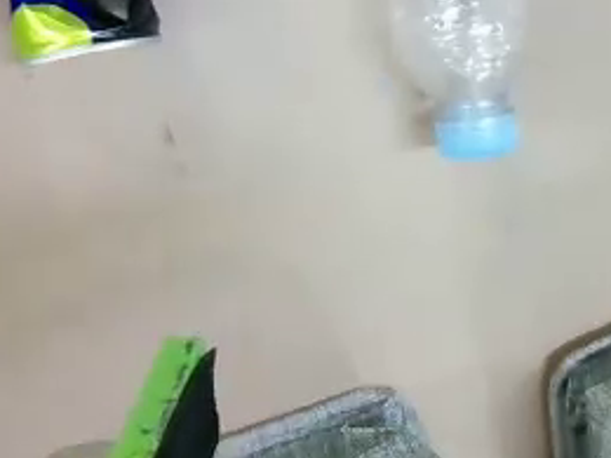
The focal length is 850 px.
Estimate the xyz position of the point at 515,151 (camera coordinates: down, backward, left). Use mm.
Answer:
(-28, -301, -77)

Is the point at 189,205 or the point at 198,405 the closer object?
the point at 198,405

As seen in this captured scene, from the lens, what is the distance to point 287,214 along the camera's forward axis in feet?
0.95

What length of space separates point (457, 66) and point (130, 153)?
0.372 ft

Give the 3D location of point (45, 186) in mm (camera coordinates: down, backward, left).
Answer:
(-13, -268, 85)

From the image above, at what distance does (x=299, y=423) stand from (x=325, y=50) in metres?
0.13

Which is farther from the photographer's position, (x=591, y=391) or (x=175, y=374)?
(x=591, y=391)

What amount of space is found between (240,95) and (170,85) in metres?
0.02

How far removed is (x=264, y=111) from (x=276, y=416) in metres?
0.11

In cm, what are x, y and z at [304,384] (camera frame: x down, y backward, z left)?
(5.6, -30.1, 0.1)

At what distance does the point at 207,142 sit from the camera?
0.28m

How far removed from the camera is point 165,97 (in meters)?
0.27

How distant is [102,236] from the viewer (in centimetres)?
27.5

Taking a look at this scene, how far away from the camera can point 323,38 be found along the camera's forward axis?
28.2 centimetres

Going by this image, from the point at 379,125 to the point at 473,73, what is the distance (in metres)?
0.04

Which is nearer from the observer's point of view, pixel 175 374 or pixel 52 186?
pixel 175 374

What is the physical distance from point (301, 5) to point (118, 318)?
0.399ft

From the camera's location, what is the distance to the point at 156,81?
272 millimetres

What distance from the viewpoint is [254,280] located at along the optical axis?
0.29 metres

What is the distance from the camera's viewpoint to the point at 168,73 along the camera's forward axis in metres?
0.27

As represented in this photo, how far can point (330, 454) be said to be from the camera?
0.30 metres
